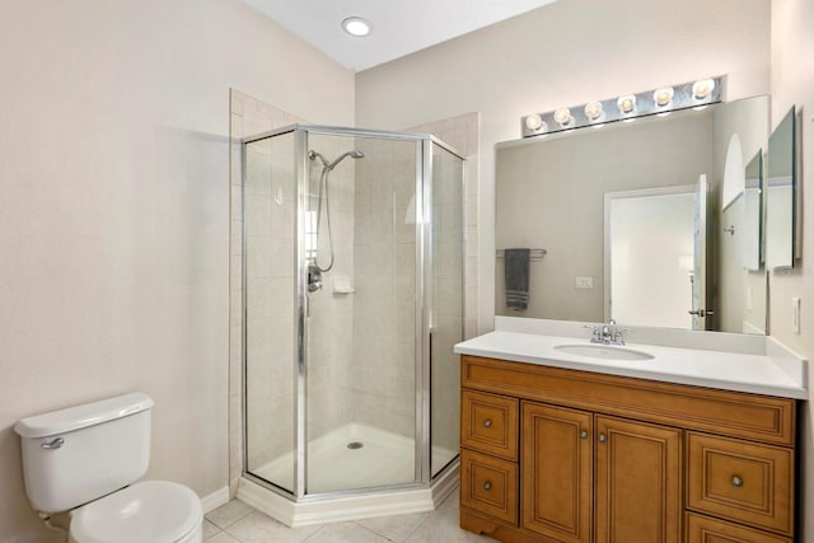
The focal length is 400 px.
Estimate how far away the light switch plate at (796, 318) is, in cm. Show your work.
Edges: (796, 297), (796, 334)
True size ≈ 12.5 cm
Apparent size = 334 - 297 = 37 px
Distance from the camera = focal length * true size / apparent size = 400 * 12.5 / 37 = 135.1 cm
